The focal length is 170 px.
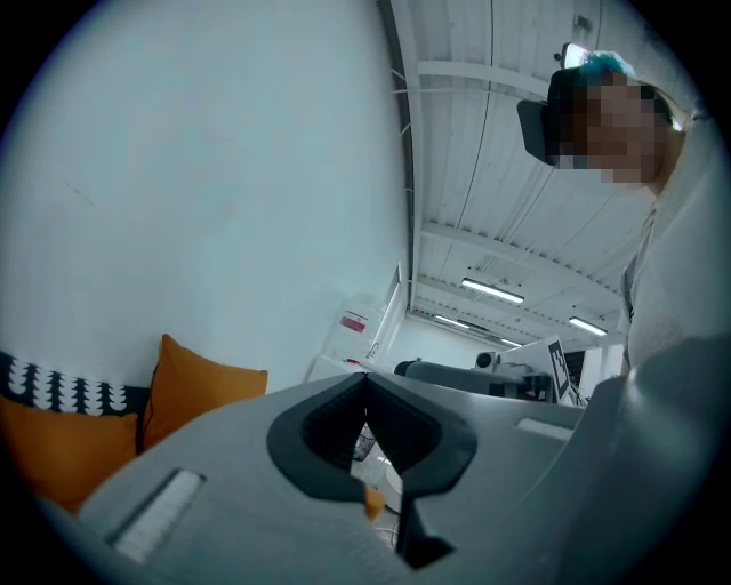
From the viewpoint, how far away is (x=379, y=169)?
119.2cm

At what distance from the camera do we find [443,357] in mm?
6144

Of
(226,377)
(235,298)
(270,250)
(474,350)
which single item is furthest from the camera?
(474,350)

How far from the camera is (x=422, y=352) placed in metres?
6.359

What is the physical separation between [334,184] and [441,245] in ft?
8.371

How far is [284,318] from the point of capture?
769 mm

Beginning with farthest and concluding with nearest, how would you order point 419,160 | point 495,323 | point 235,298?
point 495,323
point 419,160
point 235,298

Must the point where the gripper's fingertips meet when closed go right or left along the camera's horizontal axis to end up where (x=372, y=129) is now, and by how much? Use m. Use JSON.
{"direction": "right", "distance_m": 0.049}

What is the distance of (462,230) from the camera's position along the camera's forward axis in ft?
7.551

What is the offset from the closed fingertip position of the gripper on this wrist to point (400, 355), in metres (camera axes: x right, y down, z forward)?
(1.410, 2.574, 6.358)

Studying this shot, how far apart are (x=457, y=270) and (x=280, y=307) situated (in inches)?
137.65

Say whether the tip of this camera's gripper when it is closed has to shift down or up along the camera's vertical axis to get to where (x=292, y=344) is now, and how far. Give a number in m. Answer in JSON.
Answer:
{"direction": "down", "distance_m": 0.246}

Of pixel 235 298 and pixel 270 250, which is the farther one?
pixel 270 250

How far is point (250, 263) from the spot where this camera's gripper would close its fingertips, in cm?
60.0

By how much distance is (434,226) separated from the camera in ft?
7.970

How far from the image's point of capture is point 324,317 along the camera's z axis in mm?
1123

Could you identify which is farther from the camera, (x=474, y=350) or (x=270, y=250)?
(x=474, y=350)

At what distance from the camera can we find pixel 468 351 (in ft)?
19.729

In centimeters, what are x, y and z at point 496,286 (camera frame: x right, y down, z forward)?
(270.9, -6.5, 304.3)

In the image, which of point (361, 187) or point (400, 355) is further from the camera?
point (400, 355)

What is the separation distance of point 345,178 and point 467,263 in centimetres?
291.7

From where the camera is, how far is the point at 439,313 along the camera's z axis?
5.903 metres

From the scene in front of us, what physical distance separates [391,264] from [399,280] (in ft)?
6.045

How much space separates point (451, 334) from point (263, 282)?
7.184 meters

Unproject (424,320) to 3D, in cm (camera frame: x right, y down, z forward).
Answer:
(236.9, 123.3, 654.9)

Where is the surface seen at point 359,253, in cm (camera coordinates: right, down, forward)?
(-4.0, -28.3, 132.4)

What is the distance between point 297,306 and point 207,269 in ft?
1.564
